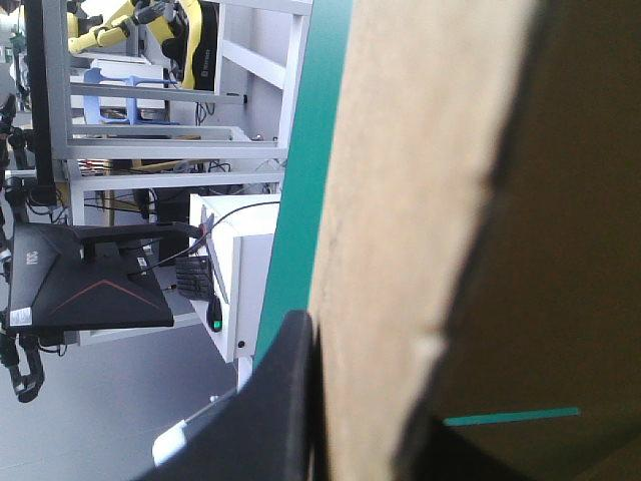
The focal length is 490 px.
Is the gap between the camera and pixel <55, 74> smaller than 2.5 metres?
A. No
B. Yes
B.
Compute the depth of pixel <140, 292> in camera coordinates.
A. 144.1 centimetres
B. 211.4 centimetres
A.
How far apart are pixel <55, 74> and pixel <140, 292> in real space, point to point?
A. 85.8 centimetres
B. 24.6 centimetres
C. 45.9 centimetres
A.
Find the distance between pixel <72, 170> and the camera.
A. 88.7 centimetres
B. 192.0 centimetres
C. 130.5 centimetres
B.
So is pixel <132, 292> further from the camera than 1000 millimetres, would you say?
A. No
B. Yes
B.
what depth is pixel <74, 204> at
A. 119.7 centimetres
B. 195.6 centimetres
B.
